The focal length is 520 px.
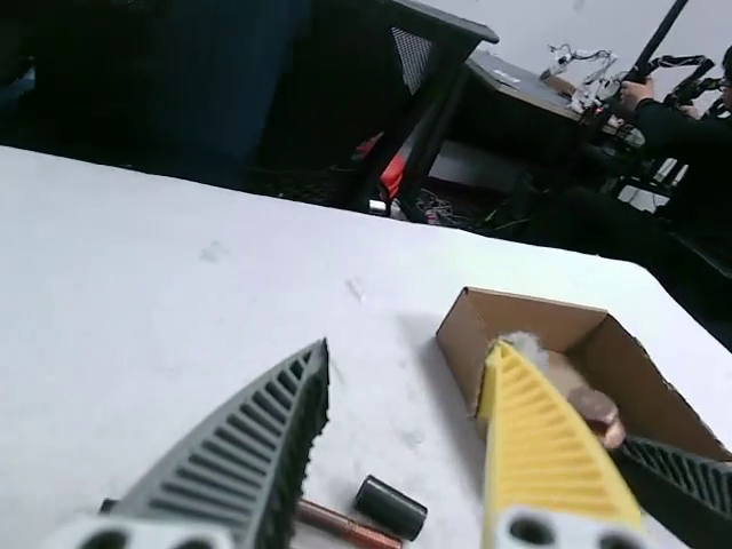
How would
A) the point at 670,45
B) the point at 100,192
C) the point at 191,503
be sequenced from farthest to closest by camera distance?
1. the point at 670,45
2. the point at 100,192
3. the point at 191,503

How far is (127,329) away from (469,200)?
6.871 ft

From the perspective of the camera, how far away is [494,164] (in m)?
2.180

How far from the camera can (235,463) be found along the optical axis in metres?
0.089

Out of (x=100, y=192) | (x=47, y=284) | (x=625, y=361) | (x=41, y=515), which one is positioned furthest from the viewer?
(x=625, y=361)

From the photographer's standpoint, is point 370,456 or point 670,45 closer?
point 370,456

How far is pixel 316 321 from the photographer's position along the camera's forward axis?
0.318 metres

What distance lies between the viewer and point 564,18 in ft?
6.807

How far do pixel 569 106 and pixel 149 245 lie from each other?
192.3cm

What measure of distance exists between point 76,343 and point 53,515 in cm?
8.0

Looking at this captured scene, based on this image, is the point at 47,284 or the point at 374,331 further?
the point at 374,331

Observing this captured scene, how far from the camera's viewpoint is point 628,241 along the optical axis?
1416mm

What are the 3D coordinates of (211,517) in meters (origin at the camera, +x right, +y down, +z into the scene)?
(-0.022, 0.038, 0.079)

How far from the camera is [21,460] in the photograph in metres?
0.196

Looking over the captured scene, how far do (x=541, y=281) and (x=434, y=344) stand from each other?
0.198 metres

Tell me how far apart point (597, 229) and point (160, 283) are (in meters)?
1.470

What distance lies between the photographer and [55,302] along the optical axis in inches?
9.96

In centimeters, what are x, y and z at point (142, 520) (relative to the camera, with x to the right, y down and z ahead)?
(-3.1, 3.7, 7.6)

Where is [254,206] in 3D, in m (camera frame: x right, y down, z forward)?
(-0.076, -0.046, 0.383)

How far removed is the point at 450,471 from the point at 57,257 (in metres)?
0.234

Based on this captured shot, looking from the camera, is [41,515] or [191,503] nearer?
[191,503]

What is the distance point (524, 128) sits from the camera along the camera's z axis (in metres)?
2.095

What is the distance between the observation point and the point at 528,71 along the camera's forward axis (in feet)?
7.049
